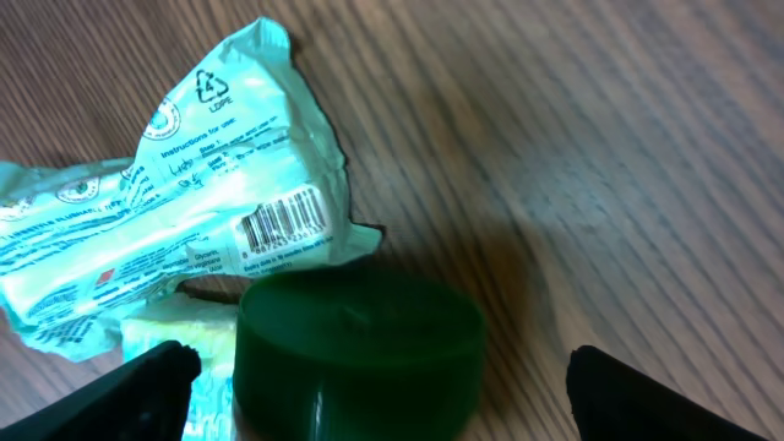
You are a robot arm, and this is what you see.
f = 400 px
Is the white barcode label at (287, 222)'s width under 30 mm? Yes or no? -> Yes
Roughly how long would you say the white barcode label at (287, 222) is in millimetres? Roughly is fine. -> 28
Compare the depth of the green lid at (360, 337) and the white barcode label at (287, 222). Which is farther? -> white barcode label
